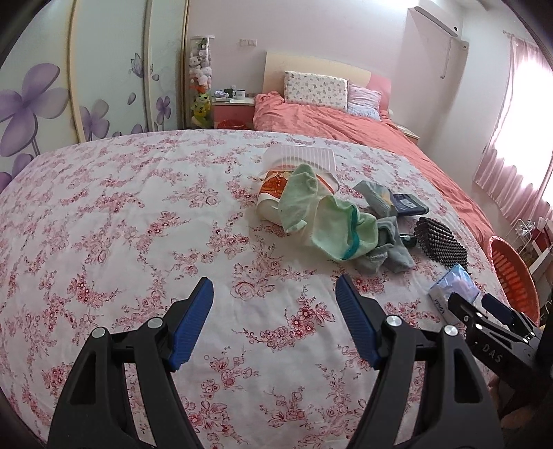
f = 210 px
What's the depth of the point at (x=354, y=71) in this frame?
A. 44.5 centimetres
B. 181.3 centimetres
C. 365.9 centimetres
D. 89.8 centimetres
B
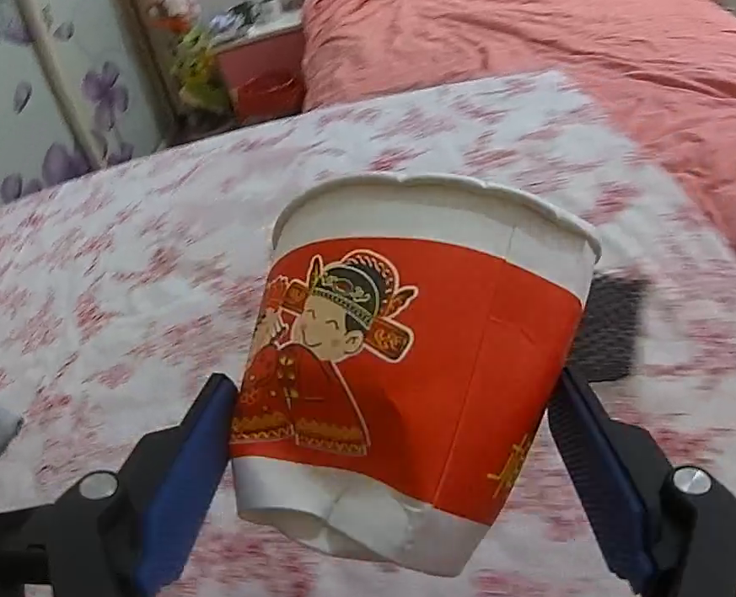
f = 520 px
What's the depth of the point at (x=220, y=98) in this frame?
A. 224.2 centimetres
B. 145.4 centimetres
A
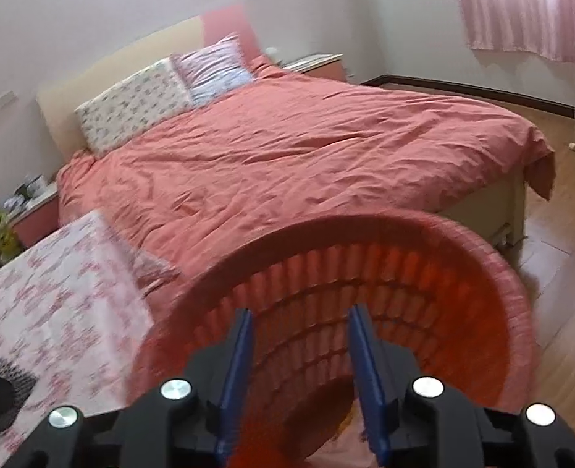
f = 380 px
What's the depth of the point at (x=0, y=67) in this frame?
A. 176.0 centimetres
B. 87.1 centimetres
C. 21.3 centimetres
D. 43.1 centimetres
A
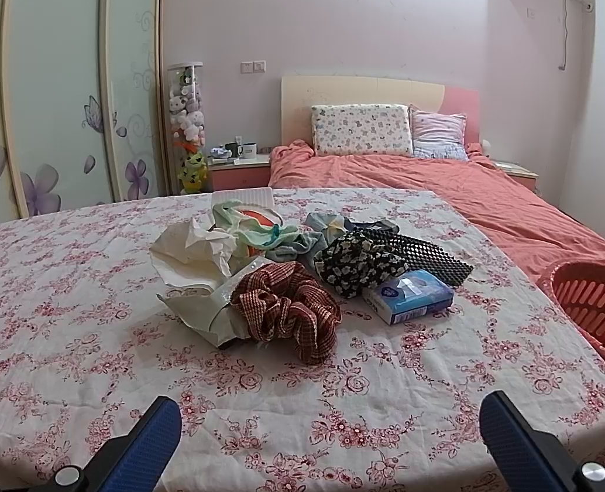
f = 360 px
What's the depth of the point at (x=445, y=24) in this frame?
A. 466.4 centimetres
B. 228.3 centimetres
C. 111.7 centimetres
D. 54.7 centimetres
B
